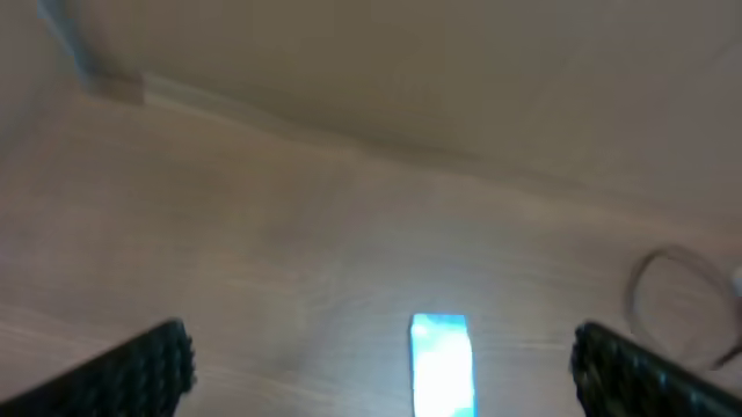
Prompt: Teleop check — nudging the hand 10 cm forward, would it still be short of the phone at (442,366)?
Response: yes

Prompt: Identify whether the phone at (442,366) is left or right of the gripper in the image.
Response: right

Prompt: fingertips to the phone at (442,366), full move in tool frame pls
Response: 8.9 cm right, 31.6 cm down and 26.9 cm forward

